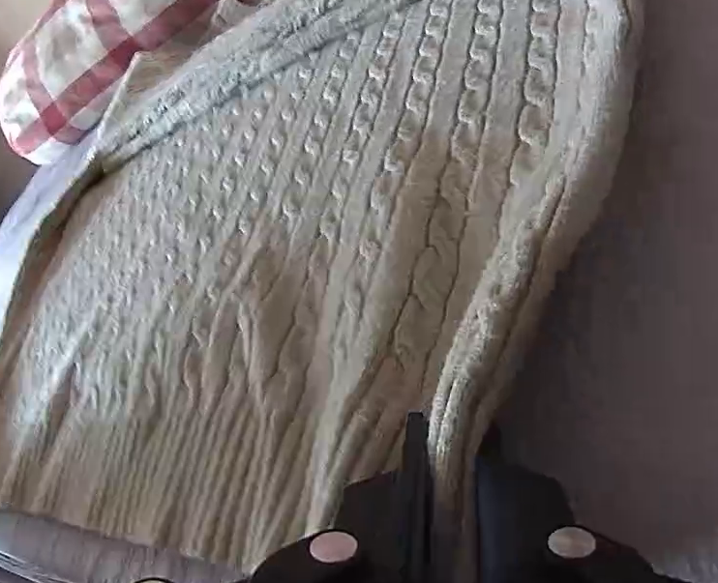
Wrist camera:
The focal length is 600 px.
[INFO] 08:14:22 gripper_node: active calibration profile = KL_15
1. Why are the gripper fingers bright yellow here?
They're not, they're black.
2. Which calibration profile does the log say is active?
The active calibration profile is KL_15.
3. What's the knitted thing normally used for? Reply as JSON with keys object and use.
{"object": "knitted garment", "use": "worn on the body to keep warm"}
4. which is nearer, pixel (251, 319) or pixel (13, 114)
Pixel (251, 319)
5. I want the one farther from the camera, pixel (711, 533) or the sweater seen at (297, 251).
The sweater seen at (297, 251)
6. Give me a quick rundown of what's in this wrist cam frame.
A beige cable-knit garment is spread over a greyish surface, with a black gripper at the bottom edge closed around or straddling one side of it. A red and white checked fabric item sits in the top left corner.
